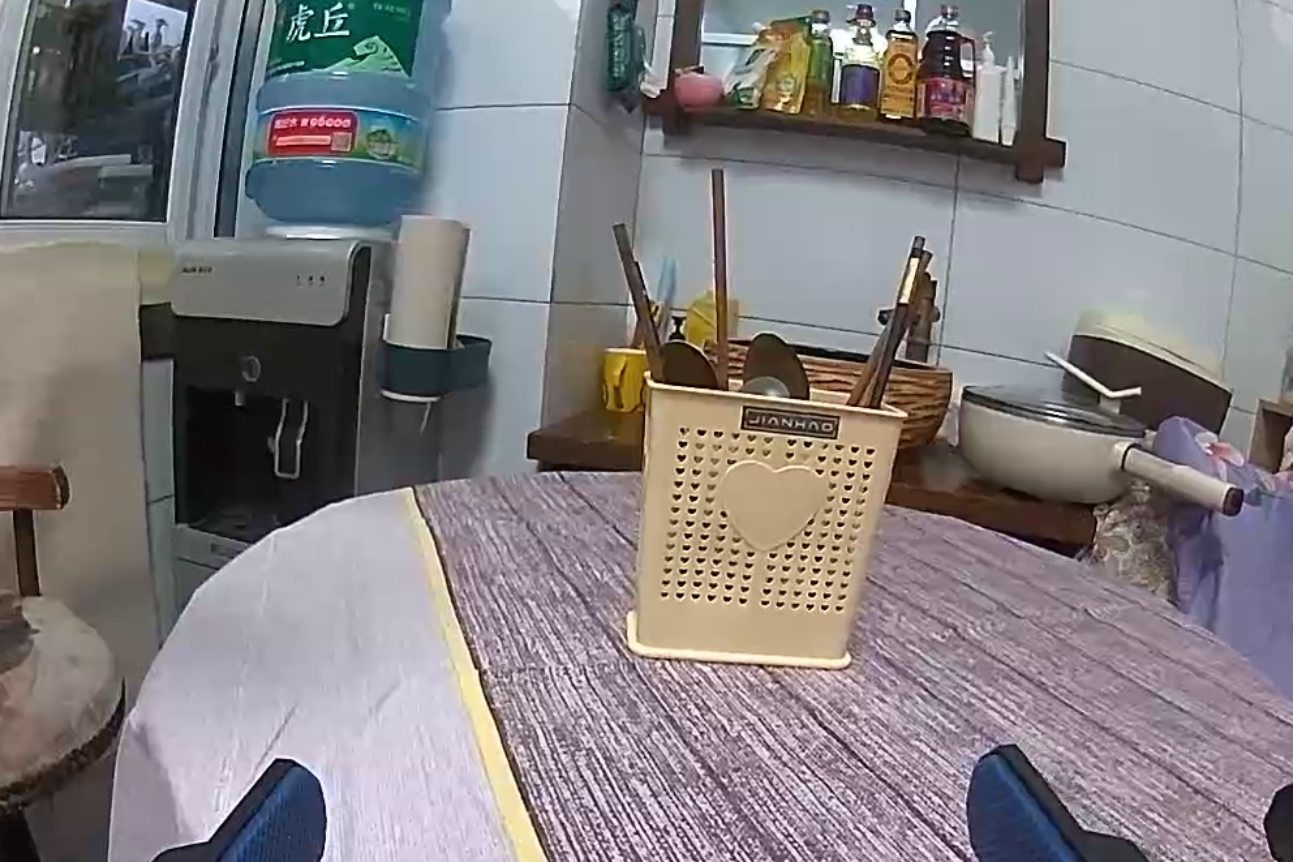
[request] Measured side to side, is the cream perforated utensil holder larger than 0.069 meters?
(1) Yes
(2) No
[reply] 1
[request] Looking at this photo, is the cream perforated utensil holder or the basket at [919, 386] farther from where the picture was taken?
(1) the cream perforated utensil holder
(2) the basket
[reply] 2
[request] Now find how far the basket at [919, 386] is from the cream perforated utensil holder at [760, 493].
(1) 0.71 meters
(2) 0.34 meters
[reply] 1
